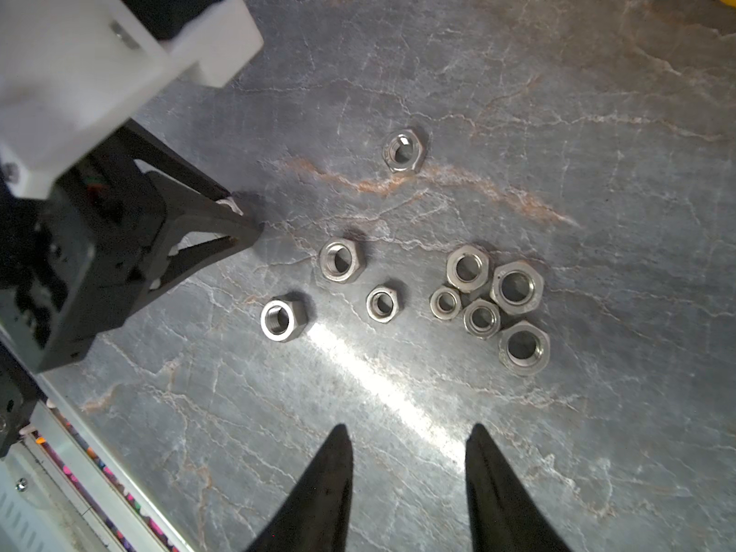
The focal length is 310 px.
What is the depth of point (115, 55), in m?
0.079
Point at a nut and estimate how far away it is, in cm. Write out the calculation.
Pixel: (518, 282)
Endpoints: (511, 314), (523, 261)
Size in pixels = sqrt((523 - 511)^2 + (314 - 261)^2) = 54 px
Physical size ≈ 2.5 cm
Distance from the camera = focal length * physical size / size in pixels = 310 * 2.5 / 54 = 14.4 cm
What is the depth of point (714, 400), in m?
0.140
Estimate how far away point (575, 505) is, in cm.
15.4
